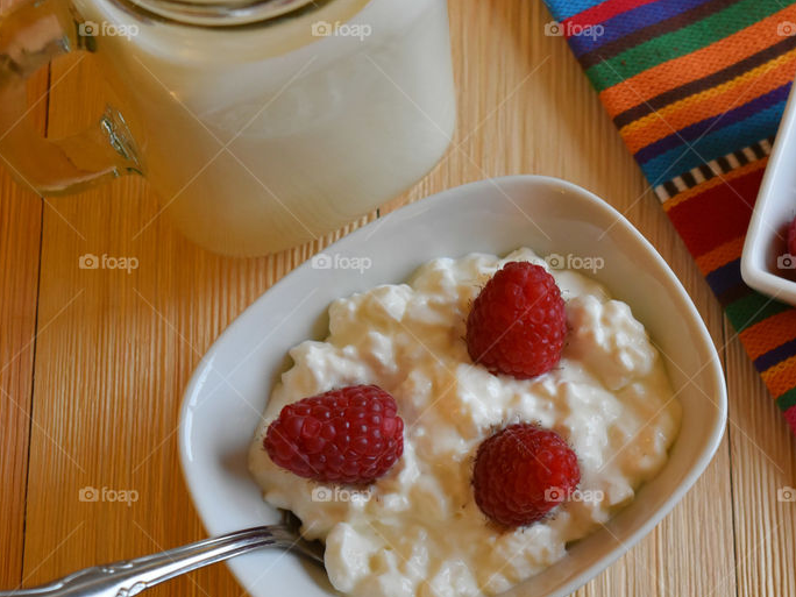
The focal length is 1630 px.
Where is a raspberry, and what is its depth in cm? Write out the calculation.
Position in the image: (338, 435)
Opposite edges: (264, 445), (403, 427)
Apparent size = sqrt((403 - 264)^2 + (445 - 427)^2) = 140 px
Physical size ≈ 2.4 cm
Depth = focal length * physical size / apparent size = 1630 * 2.4 / 140 = 27.9 cm
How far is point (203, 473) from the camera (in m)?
0.288
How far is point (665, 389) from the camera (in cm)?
30.4
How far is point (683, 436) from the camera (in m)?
0.300
